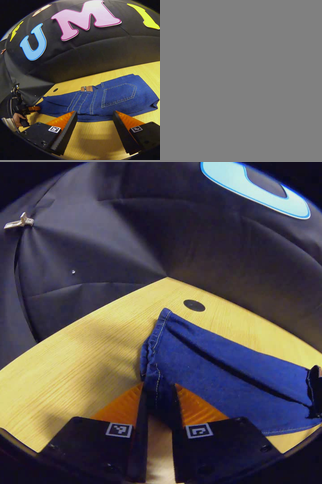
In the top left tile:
Input: I want to know how far pixel (148, 84) is from the camera. No need to be exact.
Output: Approximately 8 inches.
Input: I want to know how far the stitched back pocket at (120, 94) is from the camera. No need to be exact.
Output: Approximately 8 inches.
Input: I want to know how far the jeans at (106, 97) is from the camera. No need to be exact.
Output: Approximately 9 inches.
Input: I want to know how far pixel (144, 70) is from the camera. No need to be exact.
Output: Approximately 11 inches.
Input: I want to know how far pixel (41, 64) is from the camera. No need to be exact.
Output: Approximately 21 inches.
Input: I want to know how far pixel (111, 83) is from the camera. No need to be exact.
Output: Approximately 12 inches.
Input: Camera distance of pixel (90, 70)? No need to be exact.
Output: About 19 inches.
Input: Looking at this photo, what's the depth of pixel (142, 56)? No need to be exact.
Output: Pixel (142, 56) sits about 12 inches away.
